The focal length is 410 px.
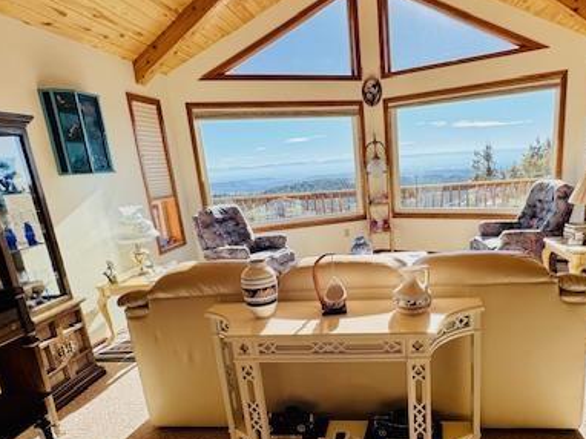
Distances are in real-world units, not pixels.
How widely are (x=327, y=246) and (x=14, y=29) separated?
3901mm

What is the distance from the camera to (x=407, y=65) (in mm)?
5428

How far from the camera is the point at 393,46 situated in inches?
217

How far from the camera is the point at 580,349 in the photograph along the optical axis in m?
1.65

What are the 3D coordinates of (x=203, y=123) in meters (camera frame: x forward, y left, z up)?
(5.64, 1.06, 1.17)

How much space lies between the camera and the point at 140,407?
2.64m

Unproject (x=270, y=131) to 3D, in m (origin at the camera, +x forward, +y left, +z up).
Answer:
(5.95, 0.23, 1.18)

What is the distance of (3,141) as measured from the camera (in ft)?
9.37

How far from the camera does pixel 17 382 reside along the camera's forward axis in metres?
2.36

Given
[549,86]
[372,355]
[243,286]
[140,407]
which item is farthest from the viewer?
[549,86]

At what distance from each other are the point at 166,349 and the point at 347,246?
4.11 metres

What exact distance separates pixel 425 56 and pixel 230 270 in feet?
14.8

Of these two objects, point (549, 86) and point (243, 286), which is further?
point (549, 86)

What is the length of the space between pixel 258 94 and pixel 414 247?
2.97 meters

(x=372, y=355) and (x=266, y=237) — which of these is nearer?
(x=372, y=355)

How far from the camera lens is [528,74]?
454cm

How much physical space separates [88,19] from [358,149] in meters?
3.32

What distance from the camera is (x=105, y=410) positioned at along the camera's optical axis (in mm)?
2670

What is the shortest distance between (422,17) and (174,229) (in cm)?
405

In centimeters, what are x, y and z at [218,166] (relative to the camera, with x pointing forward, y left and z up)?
(582, 92, 66)

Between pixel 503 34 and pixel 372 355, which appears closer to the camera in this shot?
pixel 372 355

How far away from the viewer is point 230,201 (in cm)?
597

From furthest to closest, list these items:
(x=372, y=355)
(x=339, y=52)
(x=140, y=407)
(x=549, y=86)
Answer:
1. (x=339, y=52)
2. (x=549, y=86)
3. (x=140, y=407)
4. (x=372, y=355)
